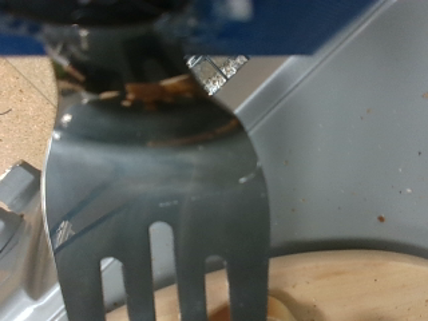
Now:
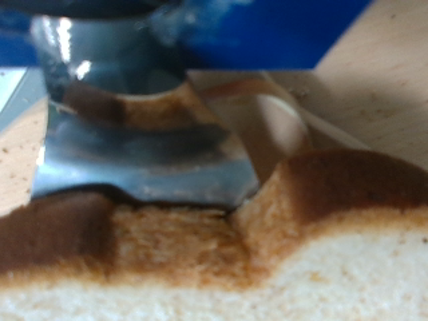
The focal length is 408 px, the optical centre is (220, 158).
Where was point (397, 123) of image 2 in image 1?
out of view
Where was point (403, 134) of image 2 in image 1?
out of view
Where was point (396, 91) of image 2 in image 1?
out of view
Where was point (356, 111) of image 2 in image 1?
out of view
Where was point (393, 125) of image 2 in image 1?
out of view
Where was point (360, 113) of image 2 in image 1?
out of view
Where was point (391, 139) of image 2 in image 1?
out of view
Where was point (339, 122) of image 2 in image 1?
out of view
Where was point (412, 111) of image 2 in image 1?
out of view
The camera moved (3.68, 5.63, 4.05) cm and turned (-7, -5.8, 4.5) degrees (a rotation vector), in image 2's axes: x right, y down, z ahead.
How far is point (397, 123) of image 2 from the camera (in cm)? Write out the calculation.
In image 1: out of view, so can't triangulate
Depth ≈ 12.0 cm
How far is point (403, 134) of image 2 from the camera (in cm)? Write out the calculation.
In image 1: out of view, so can't triangulate
Depth ≈ 12.1 cm
